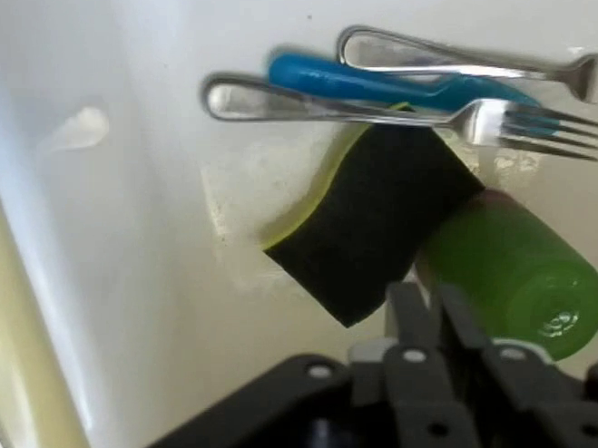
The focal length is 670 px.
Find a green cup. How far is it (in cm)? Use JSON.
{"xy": [515, 263], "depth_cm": 31.4}
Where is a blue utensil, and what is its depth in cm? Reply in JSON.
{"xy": [388, 89], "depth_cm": 36.5}
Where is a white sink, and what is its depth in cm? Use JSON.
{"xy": [143, 290], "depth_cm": 31.1}
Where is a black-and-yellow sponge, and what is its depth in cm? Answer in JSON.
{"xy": [378, 219], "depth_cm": 39.1}
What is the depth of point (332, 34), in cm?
35.7
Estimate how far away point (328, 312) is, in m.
0.410
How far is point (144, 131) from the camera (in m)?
0.344
